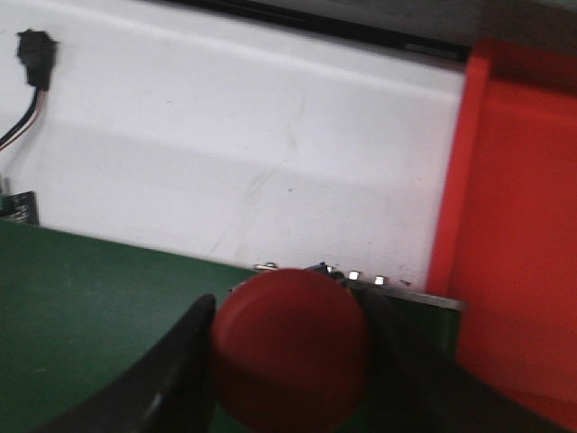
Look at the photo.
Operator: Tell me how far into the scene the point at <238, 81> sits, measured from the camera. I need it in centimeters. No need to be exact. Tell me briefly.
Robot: It's roughly 32 centimeters from the lens.
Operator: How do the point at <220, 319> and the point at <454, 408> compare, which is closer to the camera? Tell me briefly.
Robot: That's the point at <454, 408>.
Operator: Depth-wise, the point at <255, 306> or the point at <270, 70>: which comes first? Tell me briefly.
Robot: Looks like the point at <255, 306>.
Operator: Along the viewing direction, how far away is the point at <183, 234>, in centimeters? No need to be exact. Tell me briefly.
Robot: About 30 centimeters from the camera.
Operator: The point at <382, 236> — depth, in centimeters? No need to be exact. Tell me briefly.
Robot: Depth: 30 centimeters.
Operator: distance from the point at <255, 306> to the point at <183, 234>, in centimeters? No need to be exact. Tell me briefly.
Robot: Close to 22 centimeters.
